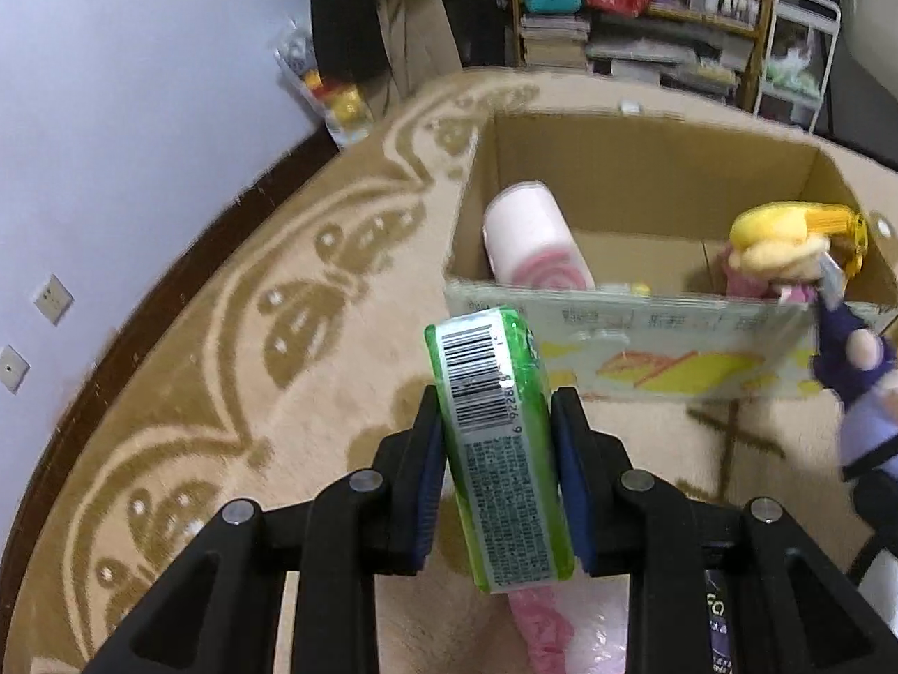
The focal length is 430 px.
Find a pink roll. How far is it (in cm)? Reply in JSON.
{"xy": [535, 238], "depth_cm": 23.0}
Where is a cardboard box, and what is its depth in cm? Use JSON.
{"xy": [647, 169], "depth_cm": 27.9}
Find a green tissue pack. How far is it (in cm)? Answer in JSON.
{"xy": [497, 455], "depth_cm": 10.1}
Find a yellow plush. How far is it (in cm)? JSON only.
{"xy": [786, 238], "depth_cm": 18.2}
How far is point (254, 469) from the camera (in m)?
0.22
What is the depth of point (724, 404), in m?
0.25
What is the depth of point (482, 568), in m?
0.10
